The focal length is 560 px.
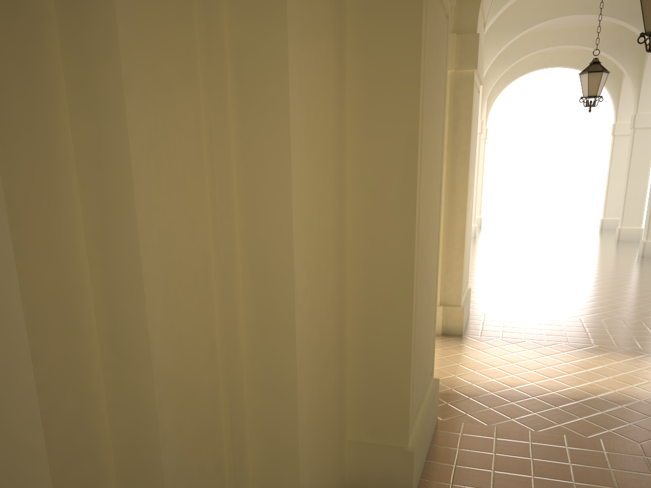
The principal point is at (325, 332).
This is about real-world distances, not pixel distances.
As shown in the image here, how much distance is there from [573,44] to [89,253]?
1984 centimetres

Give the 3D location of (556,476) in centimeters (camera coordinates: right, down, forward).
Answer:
(181, 113, 436)

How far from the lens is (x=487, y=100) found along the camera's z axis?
2227cm

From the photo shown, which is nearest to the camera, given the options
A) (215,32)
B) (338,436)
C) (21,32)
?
(21,32)

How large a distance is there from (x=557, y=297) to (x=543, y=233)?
38.6ft

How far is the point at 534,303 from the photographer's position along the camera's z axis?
10060 millimetres

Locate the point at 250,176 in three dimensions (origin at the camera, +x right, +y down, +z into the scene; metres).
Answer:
(-0.37, -0.77, 2.74)

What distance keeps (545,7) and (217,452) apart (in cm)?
1593

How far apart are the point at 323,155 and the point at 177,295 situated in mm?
1251

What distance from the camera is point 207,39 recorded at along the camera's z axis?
95.8 inches

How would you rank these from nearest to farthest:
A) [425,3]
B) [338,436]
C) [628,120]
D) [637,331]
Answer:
1. [425,3]
2. [338,436]
3. [637,331]
4. [628,120]

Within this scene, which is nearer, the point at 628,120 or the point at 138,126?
the point at 138,126

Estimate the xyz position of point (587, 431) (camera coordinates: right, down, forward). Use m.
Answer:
(2.41, 0.91, 5.11)

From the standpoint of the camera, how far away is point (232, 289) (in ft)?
9.31

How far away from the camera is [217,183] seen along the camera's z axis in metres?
2.61

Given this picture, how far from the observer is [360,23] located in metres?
3.33

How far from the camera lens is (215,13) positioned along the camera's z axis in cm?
248

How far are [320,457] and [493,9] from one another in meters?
11.5

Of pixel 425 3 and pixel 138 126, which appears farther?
pixel 425 3

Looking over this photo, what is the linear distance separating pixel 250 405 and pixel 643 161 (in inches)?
755

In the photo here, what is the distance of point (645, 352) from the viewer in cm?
728

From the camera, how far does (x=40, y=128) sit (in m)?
1.97
